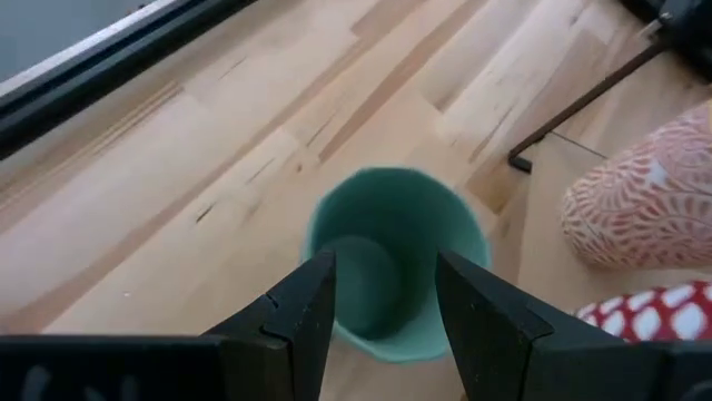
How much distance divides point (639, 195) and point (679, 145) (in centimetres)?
3.2

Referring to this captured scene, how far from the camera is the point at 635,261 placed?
8.65 inches

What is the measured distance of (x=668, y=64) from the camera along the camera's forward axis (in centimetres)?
43.8

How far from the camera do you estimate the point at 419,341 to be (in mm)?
166

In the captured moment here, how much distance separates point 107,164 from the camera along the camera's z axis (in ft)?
0.764

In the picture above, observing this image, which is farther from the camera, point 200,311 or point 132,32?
point 132,32

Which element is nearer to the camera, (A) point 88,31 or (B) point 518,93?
(A) point 88,31

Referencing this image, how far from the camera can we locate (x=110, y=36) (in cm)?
24.8

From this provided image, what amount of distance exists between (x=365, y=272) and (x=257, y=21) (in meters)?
0.225

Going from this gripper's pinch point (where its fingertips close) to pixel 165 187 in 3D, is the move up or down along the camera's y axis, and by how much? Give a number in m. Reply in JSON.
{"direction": "up", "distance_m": 0.030}

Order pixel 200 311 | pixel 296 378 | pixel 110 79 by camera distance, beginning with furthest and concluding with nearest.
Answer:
1. pixel 110 79
2. pixel 200 311
3. pixel 296 378

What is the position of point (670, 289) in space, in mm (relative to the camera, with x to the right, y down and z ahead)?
(149, 41, 170)

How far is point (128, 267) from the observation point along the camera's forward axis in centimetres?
21.7

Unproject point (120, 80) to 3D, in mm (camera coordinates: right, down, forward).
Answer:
(-166, -86, 250)

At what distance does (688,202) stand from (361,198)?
0.518 feet

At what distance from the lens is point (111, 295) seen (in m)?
0.210

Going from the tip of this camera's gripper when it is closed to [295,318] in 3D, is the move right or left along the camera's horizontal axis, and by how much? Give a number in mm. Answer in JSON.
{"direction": "left", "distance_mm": 21}

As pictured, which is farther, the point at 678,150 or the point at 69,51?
the point at 69,51

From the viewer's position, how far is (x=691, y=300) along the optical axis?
15.4 centimetres

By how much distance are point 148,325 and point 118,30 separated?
0.204 meters

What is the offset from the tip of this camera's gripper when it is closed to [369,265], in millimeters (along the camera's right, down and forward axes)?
(-2, 24, 141)

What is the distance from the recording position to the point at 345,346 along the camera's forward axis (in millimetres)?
235

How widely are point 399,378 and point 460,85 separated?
256 millimetres

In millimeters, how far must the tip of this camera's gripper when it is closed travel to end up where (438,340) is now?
66

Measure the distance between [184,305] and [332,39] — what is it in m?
0.243

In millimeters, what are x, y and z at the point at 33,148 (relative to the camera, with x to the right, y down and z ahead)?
(-204, -34, 224)

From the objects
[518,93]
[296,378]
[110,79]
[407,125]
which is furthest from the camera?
[518,93]
